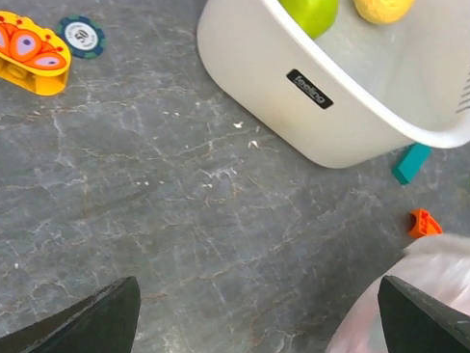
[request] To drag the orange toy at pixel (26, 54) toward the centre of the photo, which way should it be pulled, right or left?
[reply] right
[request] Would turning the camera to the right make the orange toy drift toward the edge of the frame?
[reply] yes
